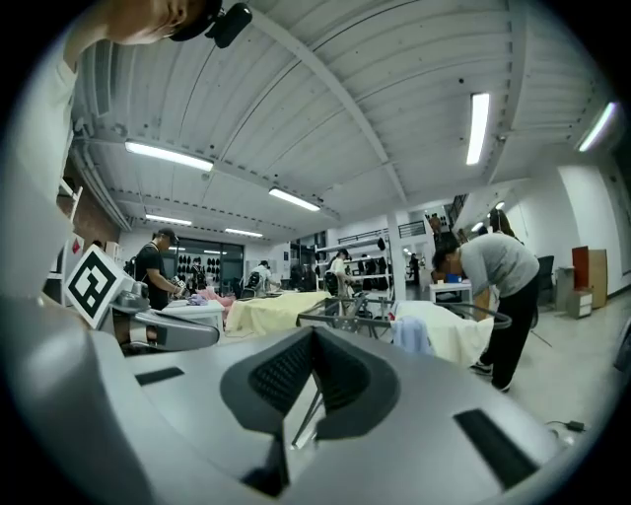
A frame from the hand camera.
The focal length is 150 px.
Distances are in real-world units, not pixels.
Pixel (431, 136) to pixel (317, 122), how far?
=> 164.7 centimeters.
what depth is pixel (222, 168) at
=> 191.0 centimeters.
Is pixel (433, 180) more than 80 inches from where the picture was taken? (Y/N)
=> Y.
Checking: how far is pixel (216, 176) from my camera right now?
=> 222.2 centimeters.
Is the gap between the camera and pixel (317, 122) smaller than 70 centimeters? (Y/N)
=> N.
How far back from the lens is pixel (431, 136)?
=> 149.3 centimeters.
